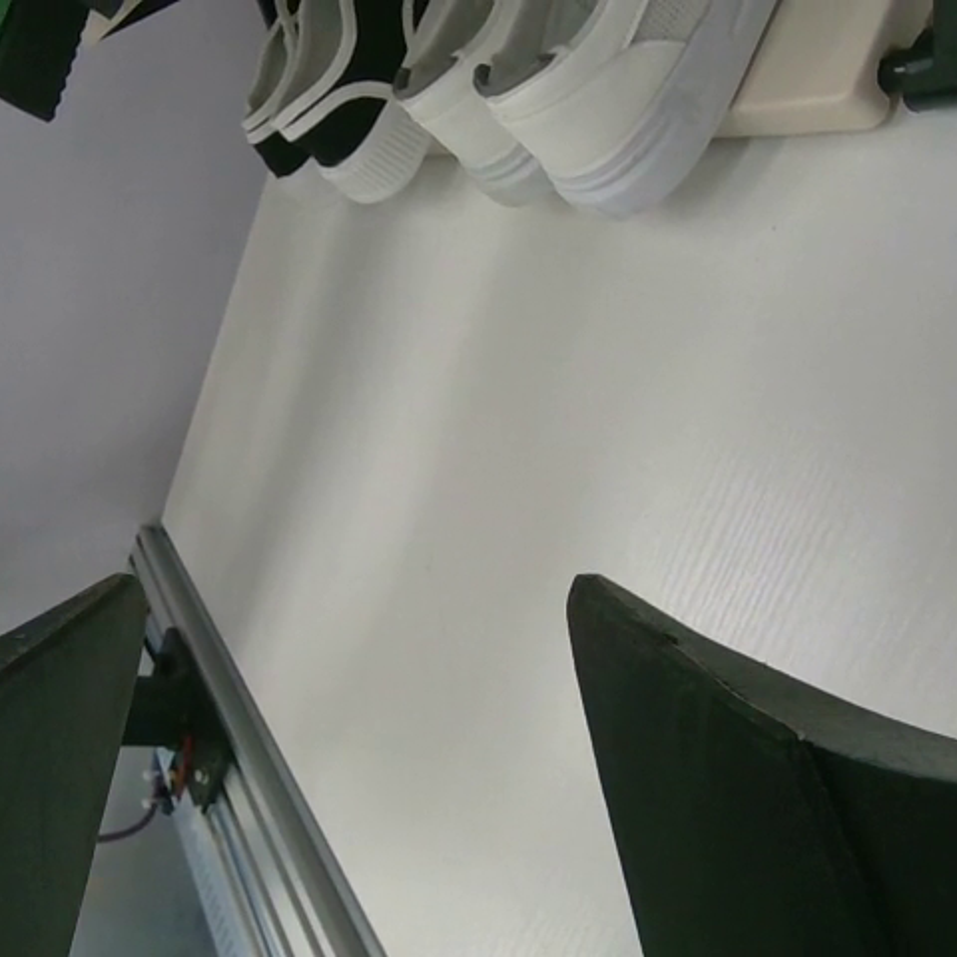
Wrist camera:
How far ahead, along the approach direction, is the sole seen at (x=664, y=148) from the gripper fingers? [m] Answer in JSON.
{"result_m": 0.21}
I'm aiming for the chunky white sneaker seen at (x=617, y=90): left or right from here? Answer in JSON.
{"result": "right"}
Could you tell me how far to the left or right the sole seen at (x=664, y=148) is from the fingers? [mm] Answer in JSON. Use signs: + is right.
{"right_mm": 118}
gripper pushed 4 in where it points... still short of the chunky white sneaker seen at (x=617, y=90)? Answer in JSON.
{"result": true}
